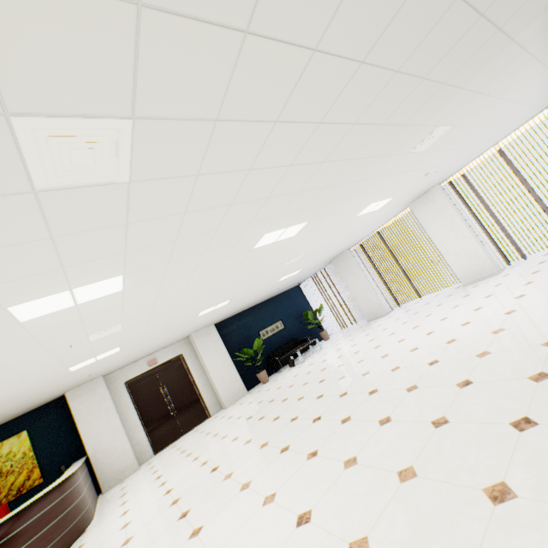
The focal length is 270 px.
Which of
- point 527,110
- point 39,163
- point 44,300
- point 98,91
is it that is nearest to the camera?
point 98,91

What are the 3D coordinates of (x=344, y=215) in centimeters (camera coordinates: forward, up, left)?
(570, 122, -147)

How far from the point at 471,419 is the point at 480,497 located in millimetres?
930

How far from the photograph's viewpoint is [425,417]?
310 centimetres

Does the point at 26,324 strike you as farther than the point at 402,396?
No

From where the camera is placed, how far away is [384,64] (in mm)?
2057

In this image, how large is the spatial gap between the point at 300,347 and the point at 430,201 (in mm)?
7390

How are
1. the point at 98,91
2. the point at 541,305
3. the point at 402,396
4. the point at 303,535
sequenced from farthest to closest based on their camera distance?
the point at 541,305
the point at 402,396
the point at 303,535
the point at 98,91

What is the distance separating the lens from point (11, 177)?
1395mm

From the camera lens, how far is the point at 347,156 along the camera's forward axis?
10.4 ft

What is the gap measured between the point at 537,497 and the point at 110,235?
3491 millimetres

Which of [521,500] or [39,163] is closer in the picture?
[39,163]

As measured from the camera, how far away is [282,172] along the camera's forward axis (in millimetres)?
2750

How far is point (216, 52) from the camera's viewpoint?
135 cm

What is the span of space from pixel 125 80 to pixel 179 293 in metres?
3.83

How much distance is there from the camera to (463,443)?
8.00 ft

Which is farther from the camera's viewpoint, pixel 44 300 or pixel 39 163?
pixel 44 300

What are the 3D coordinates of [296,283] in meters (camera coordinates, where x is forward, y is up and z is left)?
(13.44, -0.48, -1.11)

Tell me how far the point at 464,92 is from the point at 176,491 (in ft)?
24.5

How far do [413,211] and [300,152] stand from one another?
7.45 metres

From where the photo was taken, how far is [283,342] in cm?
1256

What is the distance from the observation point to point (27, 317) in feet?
9.19

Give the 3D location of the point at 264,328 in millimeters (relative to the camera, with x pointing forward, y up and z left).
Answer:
(12406, -2462, 446)
